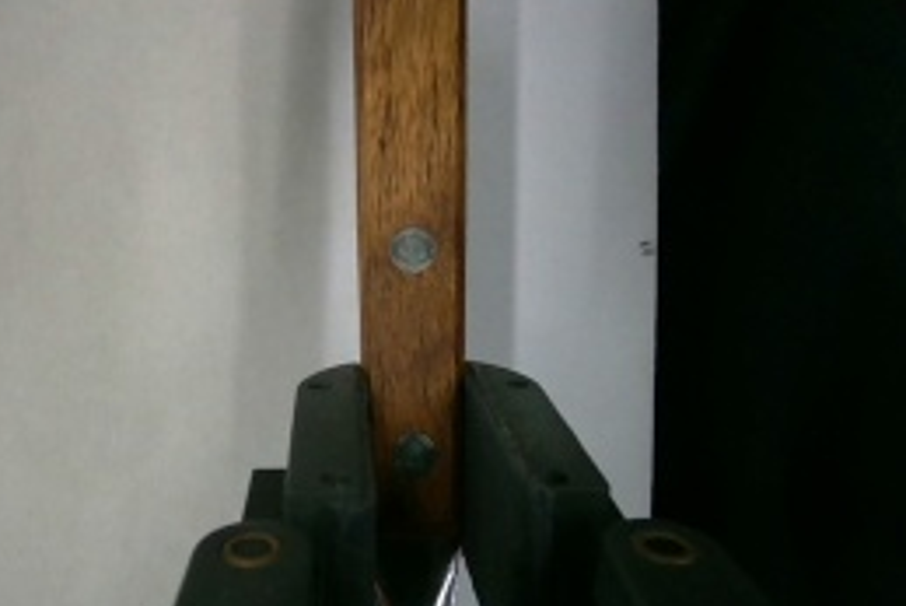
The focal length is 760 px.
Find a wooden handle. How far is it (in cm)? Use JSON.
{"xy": [418, 159], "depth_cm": 8.5}
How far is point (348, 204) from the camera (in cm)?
14.8
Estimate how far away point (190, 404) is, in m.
0.145
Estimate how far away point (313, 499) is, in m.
0.071
